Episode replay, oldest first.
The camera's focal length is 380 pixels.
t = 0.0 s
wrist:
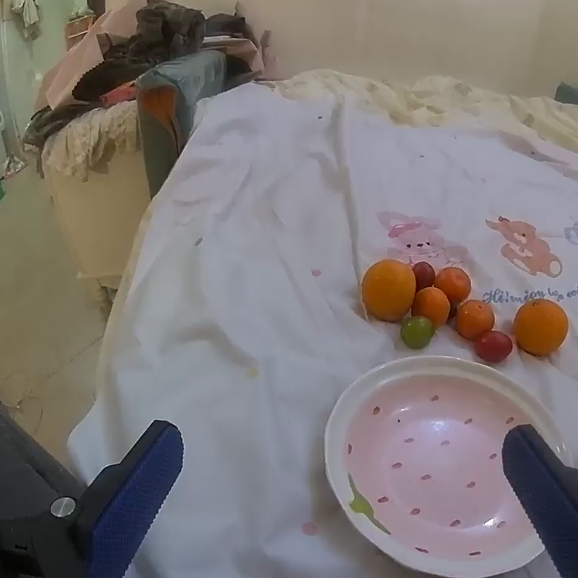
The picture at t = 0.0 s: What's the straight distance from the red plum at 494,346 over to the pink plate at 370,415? 6.0 in
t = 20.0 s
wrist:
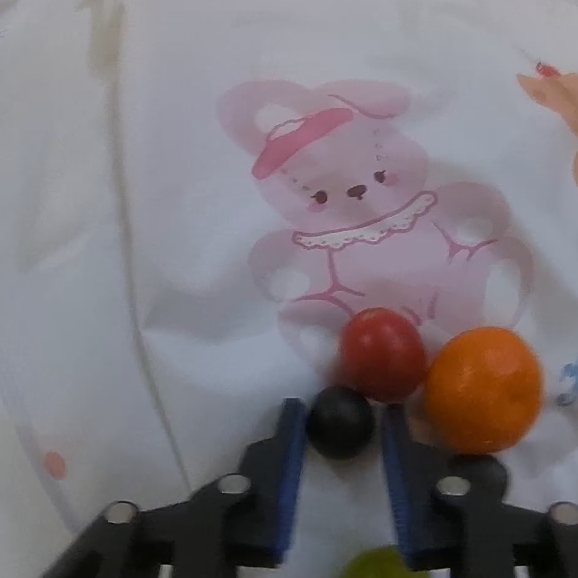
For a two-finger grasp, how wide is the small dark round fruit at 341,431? 0.9 in
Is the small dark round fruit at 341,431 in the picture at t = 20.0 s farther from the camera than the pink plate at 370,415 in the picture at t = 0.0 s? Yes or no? no
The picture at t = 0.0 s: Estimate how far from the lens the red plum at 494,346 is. 14.2 in
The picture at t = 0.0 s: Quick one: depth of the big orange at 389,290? 14.8 in
